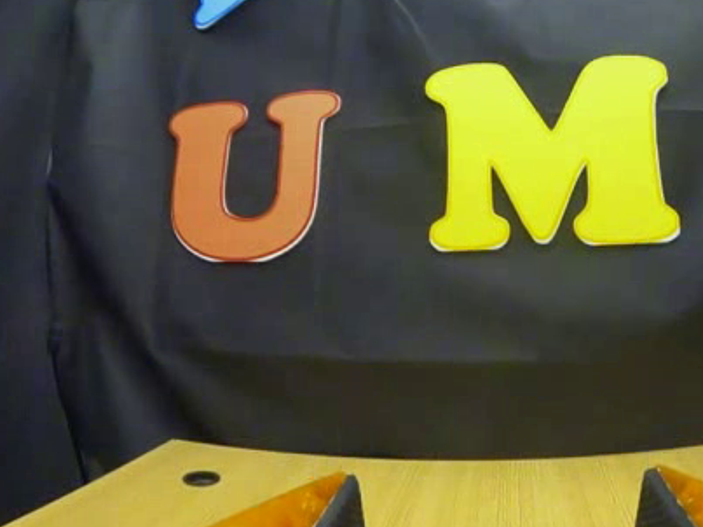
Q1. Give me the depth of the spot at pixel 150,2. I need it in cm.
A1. 70.9 centimetres

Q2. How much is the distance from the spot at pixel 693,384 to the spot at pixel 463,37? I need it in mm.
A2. 507 millimetres

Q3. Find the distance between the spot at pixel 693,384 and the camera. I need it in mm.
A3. 509 millimetres

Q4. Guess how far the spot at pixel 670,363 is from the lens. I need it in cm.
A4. 51.5 centimetres

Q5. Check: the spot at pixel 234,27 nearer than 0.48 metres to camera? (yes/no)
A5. No

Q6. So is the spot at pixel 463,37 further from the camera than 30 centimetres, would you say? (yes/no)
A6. Yes

